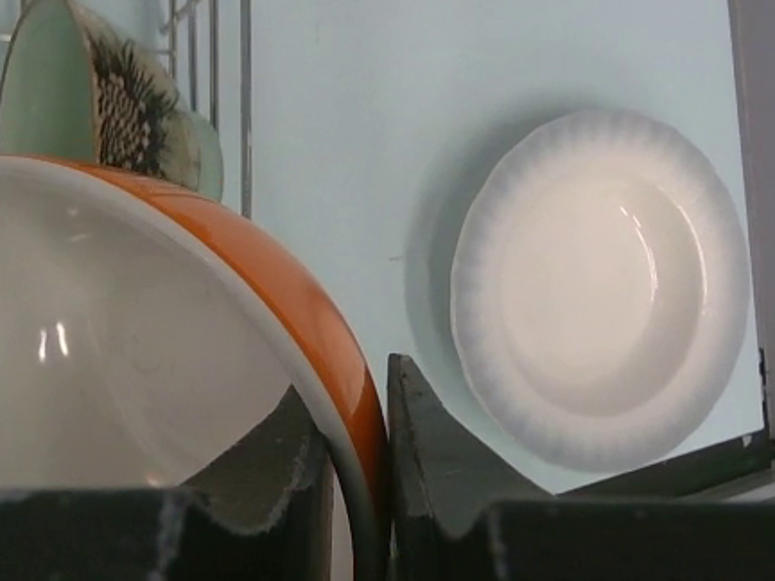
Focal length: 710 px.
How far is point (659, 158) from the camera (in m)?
0.413
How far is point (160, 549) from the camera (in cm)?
3.6
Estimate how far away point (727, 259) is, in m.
0.434
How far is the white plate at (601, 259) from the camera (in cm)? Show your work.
Real span ~ 20.2 cm
Opposite edges: (600, 112), (600, 468)
Span in pixels = 468 - 112 = 356 px
Distance = focal length * real span / span in pixels = 710 * 20.2 / 356 = 40.3 cm
